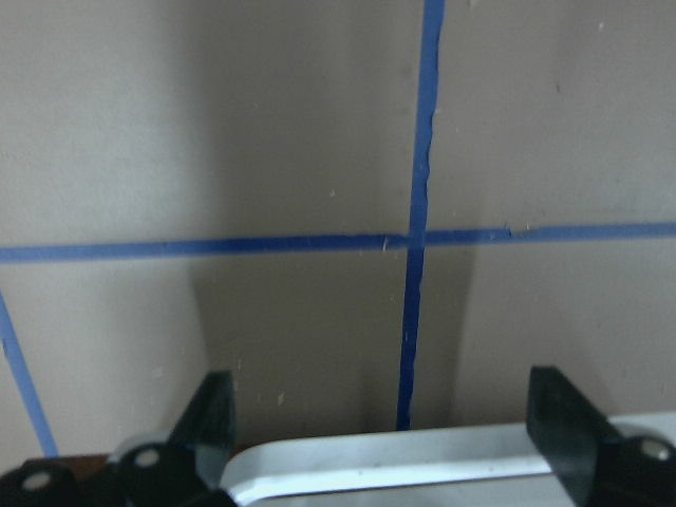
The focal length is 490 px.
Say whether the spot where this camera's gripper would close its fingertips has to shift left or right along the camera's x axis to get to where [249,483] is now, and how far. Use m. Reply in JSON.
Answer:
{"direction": "left", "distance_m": 0.058}

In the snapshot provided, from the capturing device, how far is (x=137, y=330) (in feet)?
0.96

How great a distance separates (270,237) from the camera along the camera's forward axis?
0.897ft

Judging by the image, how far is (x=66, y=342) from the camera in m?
0.29

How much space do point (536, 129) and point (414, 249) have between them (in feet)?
0.30

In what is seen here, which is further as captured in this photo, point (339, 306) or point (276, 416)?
point (276, 416)

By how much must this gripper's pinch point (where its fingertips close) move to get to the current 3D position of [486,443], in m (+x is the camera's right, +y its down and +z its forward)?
(0.060, 0.059, 0.092)

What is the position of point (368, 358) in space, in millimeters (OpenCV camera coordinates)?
(14, 68, 313)

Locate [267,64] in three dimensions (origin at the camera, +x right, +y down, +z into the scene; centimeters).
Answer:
(-3.8, -8.9, 23.6)

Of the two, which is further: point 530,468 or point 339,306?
point 339,306

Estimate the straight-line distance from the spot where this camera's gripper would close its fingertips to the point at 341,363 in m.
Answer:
0.16

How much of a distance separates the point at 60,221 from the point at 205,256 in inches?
3.00

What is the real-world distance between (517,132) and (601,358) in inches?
6.72

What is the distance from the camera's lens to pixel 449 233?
28.1 centimetres

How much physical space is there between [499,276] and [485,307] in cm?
2.3

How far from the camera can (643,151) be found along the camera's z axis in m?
0.27

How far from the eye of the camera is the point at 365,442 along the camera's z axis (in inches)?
10.03

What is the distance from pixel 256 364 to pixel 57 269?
0.12m

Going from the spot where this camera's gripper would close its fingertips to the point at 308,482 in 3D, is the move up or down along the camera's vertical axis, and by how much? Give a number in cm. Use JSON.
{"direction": "down", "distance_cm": 7.3}

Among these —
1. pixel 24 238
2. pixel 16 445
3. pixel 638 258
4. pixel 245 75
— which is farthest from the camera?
pixel 16 445

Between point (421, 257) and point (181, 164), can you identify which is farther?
point (421, 257)

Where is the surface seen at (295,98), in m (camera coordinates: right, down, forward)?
(-0.025, -0.075, 0.243)

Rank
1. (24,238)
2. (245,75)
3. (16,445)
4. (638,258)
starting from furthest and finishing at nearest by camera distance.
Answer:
(16,445) > (638,258) > (24,238) > (245,75)

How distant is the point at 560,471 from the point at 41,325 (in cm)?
28.2

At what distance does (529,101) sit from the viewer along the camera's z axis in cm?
25.2

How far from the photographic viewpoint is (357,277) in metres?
0.29

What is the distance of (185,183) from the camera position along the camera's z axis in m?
0.26
